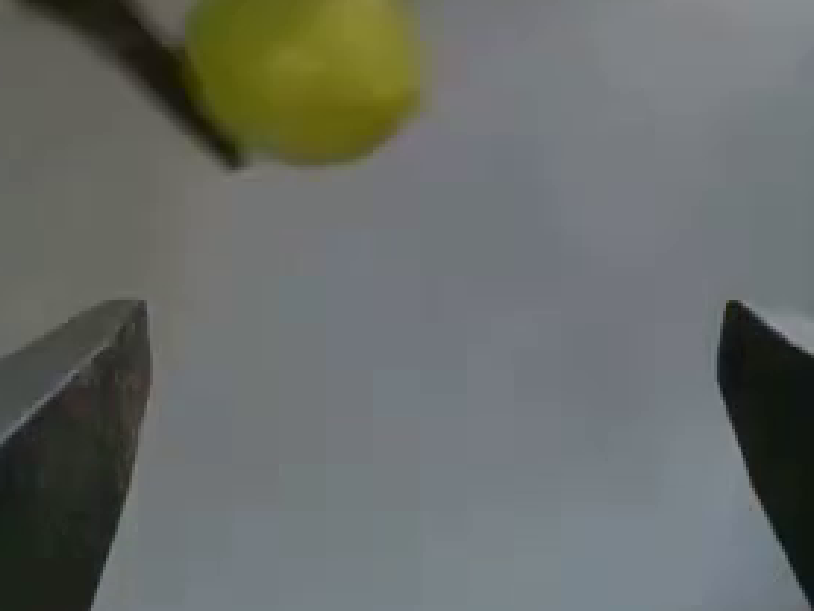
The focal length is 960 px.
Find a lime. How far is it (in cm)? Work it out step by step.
Location: (304, 51)
Endpoints: (189, 57), (421, 57)
Size in pixels = 421 - 189 = 232 px
Real size ≈ 5.0 cm
Distance = focal length × real size / size in pixels = 960 × 5.0 / 232 = 20.7 cm
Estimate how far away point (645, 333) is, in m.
0.261
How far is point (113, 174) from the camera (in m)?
0.334
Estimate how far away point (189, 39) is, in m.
0.209
